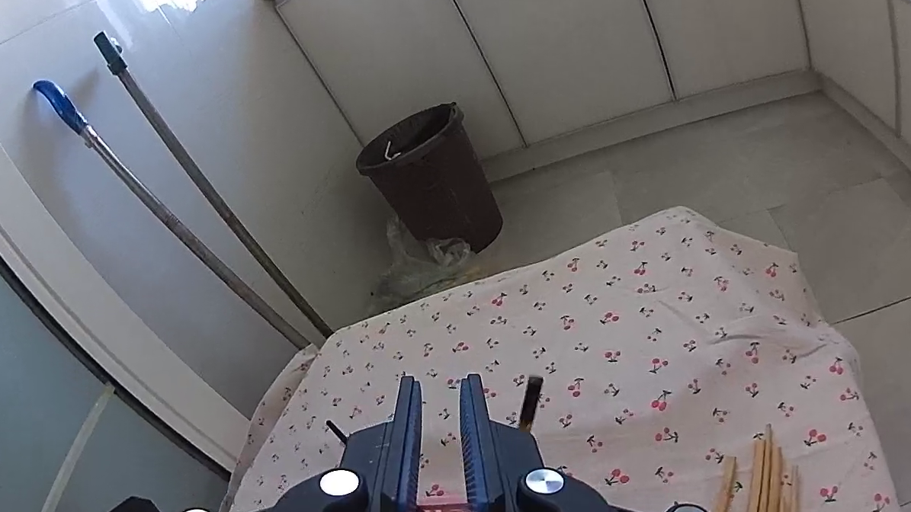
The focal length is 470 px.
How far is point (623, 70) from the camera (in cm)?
95.9
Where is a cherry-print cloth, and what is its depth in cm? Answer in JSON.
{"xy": [673, 336], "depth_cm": 35.3}
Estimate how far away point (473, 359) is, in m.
0.450
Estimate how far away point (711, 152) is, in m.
0.919
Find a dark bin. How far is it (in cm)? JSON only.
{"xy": [431, 180], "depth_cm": 93.9}
